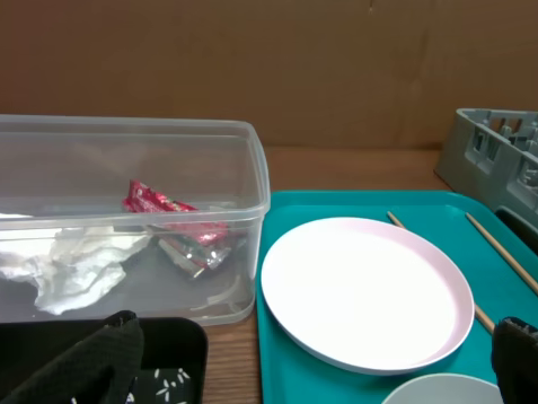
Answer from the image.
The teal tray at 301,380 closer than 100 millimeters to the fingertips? No
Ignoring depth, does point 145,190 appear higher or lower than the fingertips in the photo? Higher
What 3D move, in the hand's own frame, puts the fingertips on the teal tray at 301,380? 12 millimeters to the left, 154 millimeters down, 105 millimeters forward
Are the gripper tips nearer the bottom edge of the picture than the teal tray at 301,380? No
